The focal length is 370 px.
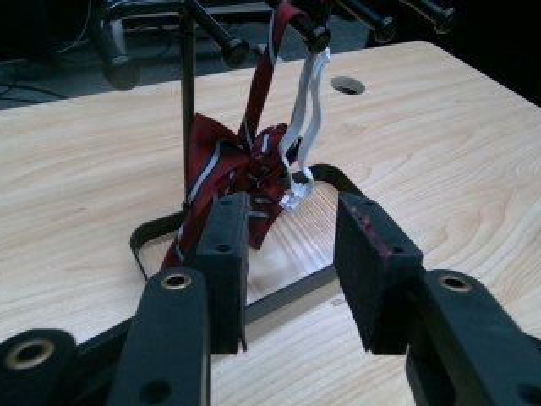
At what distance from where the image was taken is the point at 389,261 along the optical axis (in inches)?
2.89

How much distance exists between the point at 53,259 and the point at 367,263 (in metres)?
0.28

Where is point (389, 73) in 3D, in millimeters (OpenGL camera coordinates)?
(181, 196, -562)

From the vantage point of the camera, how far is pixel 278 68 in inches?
20.89

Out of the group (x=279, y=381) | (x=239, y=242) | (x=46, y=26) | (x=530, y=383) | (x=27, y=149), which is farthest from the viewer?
(x=46, y=26)

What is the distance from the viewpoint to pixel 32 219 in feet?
0.99

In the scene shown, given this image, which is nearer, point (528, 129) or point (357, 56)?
point (528, 129)

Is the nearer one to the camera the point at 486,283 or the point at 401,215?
the point at 486,283

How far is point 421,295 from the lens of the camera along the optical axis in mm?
70

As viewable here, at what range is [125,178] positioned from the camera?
1.138 feet

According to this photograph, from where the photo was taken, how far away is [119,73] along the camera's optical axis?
0.13 meters

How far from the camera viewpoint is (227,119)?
431 millimetres

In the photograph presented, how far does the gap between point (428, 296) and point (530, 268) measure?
1.128 ft

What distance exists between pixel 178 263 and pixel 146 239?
0.199 ft

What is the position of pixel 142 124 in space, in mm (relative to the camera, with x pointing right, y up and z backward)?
(-142, 88, -404)

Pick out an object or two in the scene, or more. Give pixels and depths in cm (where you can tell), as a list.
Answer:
- bow tie (232, 166)
- rack (190, 93): 21.4 cm

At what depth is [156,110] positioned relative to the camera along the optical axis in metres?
0.42

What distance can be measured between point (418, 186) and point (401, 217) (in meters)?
0.05
